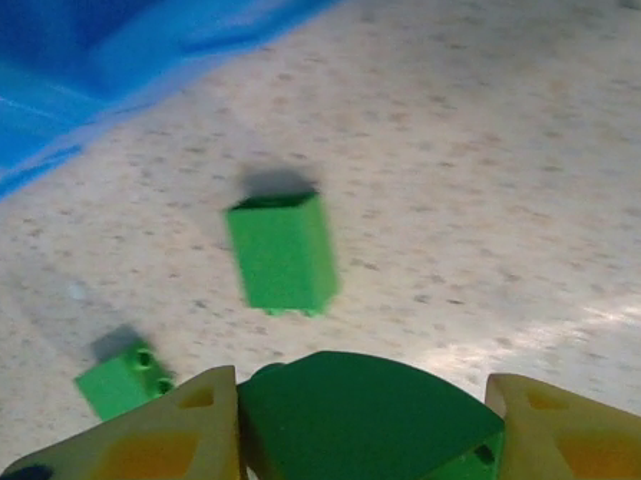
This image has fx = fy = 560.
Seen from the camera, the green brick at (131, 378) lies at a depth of 24.3 centimetres.
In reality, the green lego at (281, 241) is 3.4 centimetres wide.
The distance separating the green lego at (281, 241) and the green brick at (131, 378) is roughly 11.1 centimetres.
